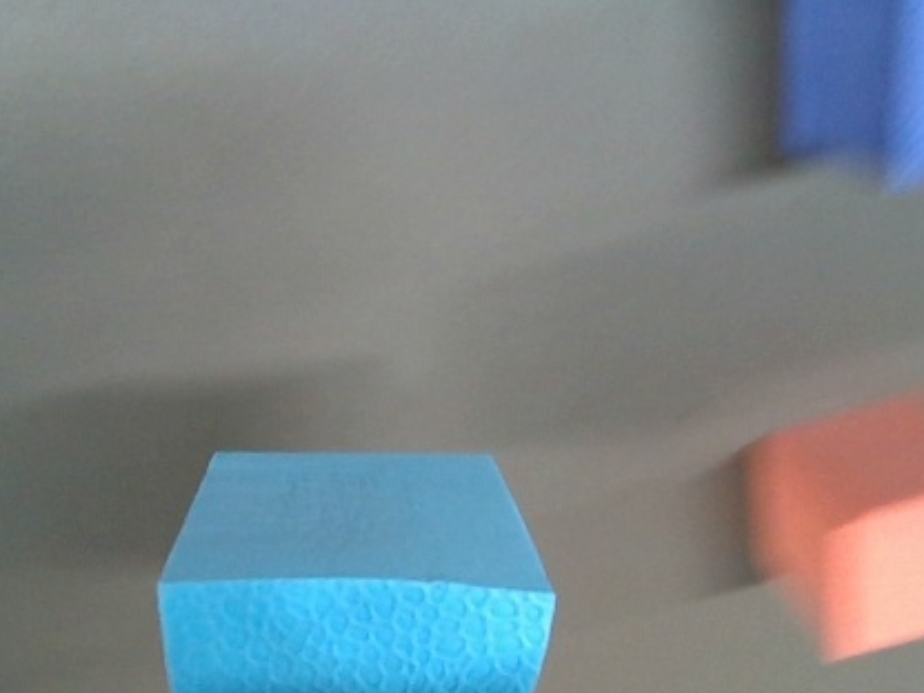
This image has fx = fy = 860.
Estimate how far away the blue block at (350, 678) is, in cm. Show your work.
True size ~ 5.8 cm
Opposite edges: (169, 678), (536, 678)
Apparent size = 536 - 169 = 367 px
Depth = focal length * true size / apparent size = 860 * 5.8 / 367 = 13.6 cm
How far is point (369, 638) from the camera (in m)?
0.135
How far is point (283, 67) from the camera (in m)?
0.249
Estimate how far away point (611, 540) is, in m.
0.340
